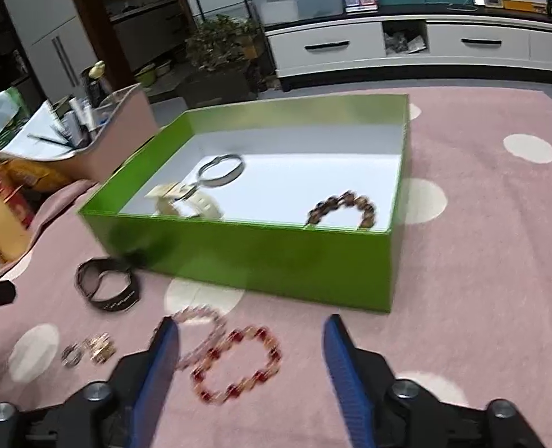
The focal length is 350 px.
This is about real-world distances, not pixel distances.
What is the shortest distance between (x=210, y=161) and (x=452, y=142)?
11.73 inches

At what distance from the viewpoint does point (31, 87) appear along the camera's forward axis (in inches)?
120.14

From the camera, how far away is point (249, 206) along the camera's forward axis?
0.35 m

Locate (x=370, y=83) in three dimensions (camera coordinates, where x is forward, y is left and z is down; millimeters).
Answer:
(1686, -510, -743)

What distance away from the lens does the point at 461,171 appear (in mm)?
316

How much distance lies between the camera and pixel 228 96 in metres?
1.75

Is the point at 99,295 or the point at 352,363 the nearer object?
the point at 352,363

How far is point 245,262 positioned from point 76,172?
1.354 ft

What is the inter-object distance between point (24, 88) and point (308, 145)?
4.17 meters

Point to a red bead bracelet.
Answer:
(239,366)

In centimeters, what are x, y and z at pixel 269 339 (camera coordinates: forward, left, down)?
(22.5, 0.4, 7.8)

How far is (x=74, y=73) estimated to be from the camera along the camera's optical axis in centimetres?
233.9

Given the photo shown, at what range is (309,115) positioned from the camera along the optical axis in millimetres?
363

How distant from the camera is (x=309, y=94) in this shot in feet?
5.76

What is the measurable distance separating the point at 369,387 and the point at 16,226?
0.51m

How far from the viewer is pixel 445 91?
17.66 inches

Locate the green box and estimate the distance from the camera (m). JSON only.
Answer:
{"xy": [259, 248], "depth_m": 0.220}

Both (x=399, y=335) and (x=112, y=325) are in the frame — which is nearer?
(x=399, y=335)

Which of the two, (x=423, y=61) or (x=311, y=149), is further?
(x=423, y=61)
